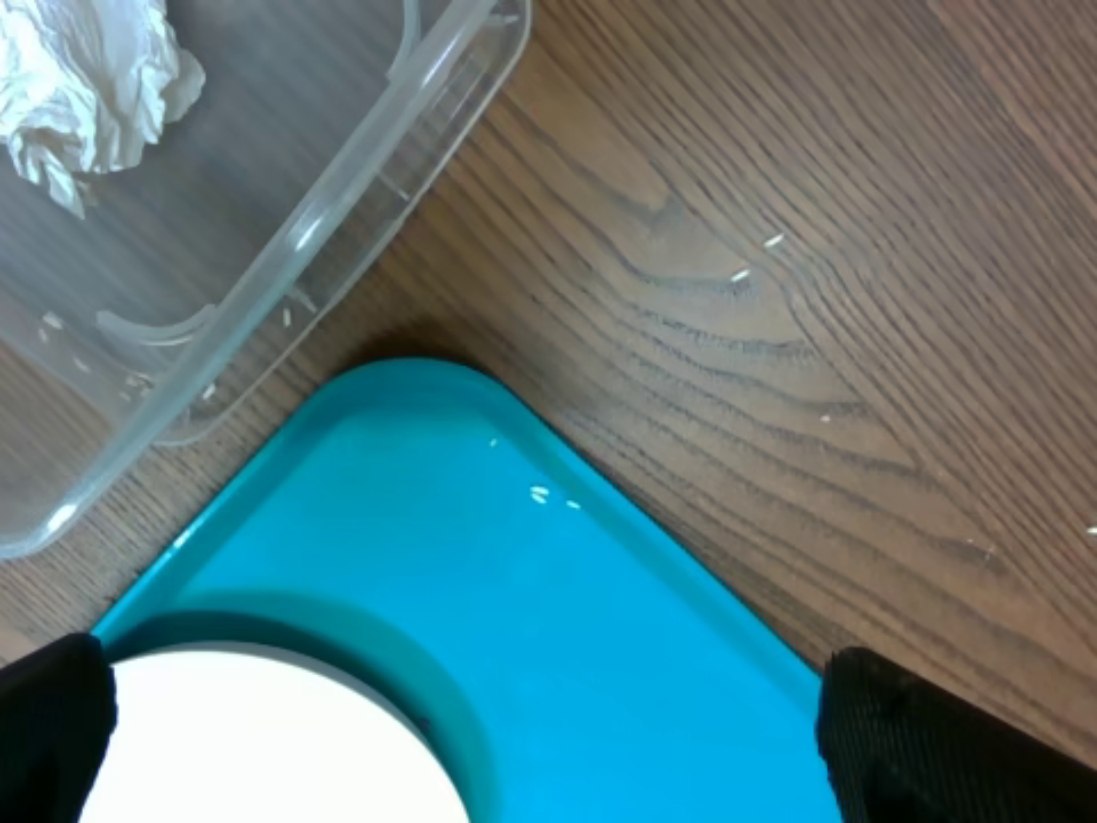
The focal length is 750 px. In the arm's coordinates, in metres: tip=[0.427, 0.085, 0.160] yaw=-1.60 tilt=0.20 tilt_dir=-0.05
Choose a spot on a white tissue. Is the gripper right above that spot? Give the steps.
White tissue: at (67, 72)
Where the gripper would land: (466, 394)
Offset right in the image ≈ -0.102 m
Offset up in the image ≈ 0.093 m
Image right, in the arm's axes = (cos(yaw), sin(yaw)) = (cos(-1.60), sin(-1.60)) = (-0.029, -1.000)
Image up, in the arm's axes = (-sin(yaw), cos(yaw)) = (1.000, -0.029)
Move = offset right · image right + offset up · image up = -0.102 · (-0.029, -1.000) + 0.093 · (1.000, -0.029) = (0.096, 0.099) m
Target = tip + move = (0.427, 0.085) + (0.096, 0.099) = (0.523, 0.184) m
Distance to move = √(0.096² + 0.099²) = 0.138 m
Lined up (within 0.02 m)? 0.138 ≥ 0.02, so no
